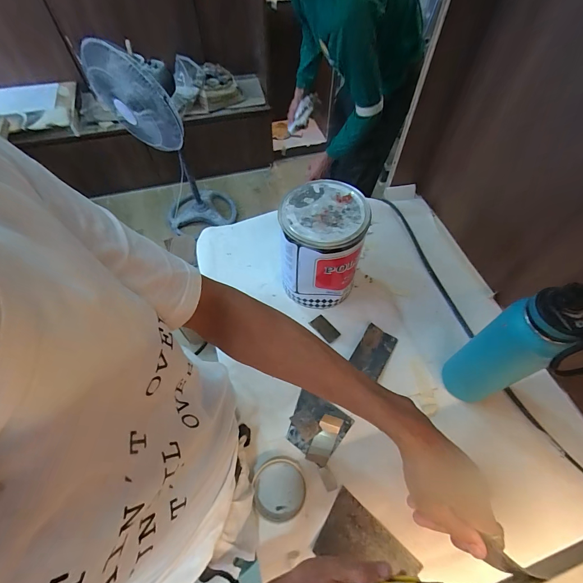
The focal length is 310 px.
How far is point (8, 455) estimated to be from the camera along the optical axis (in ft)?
0.48

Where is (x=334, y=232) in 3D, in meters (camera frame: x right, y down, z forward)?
(0.074, -0.099, 0.529)

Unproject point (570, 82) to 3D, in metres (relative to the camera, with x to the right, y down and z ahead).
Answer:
(0.484, -0.361, 0.542)

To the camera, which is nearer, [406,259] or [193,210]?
[406,259]

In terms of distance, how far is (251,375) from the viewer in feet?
1.98

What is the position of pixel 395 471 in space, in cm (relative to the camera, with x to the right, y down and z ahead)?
(17.1, 29.3, 49.2)

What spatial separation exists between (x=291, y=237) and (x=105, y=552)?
1.451ft

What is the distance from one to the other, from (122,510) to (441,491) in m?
0.27

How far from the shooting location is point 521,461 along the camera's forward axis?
0.52 metres

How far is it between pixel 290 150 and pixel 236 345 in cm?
231.2

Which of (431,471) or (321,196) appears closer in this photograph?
(431,471)

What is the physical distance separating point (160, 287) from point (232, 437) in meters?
0.22

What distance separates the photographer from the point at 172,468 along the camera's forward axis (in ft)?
0.84

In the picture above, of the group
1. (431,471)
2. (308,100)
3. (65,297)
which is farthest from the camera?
(308,100)

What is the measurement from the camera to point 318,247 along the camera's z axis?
52.3cm

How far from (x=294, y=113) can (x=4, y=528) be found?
1496 millimetres

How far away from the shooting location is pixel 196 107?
187.2 centimetres

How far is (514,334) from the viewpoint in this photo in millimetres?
417

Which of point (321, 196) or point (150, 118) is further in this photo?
point (150, 118)

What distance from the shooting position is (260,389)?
588 mm

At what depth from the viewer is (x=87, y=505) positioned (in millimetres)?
180

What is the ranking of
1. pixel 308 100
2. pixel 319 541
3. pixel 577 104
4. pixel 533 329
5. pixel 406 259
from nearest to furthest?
1. pixel 533 329
2. pixel 319 541
3. pixel 577 104
4. pixel 406 259
5. pixel 308 100

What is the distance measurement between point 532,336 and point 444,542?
325mm
